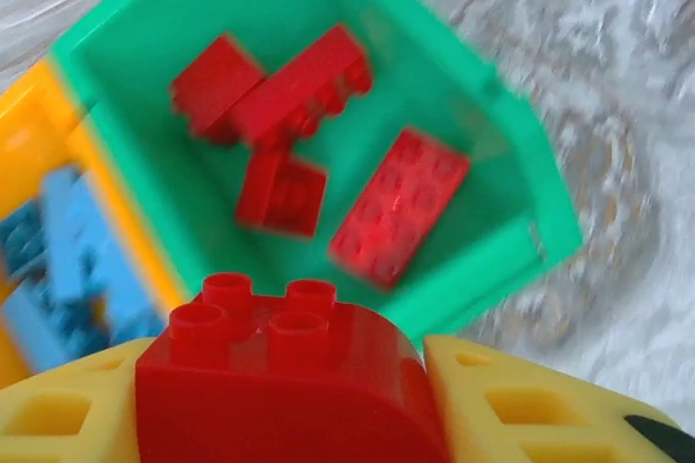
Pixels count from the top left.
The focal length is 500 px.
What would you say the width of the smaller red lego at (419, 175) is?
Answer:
3 cm
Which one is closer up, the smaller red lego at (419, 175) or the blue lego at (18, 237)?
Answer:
The smaller red lego
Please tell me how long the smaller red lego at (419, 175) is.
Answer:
6 cm
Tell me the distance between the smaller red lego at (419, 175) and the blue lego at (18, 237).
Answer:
20 cm
